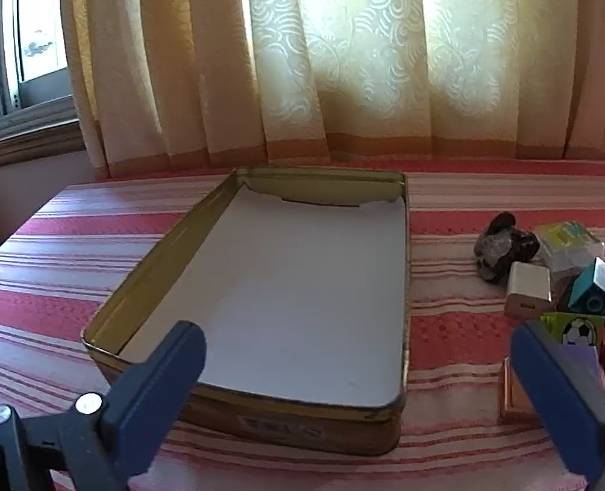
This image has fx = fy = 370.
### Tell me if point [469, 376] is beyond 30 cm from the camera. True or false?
false

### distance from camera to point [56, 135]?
58.7 cm

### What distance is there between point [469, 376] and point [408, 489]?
8.9 cm

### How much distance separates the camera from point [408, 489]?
15.7 cm

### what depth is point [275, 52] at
44.7 cm

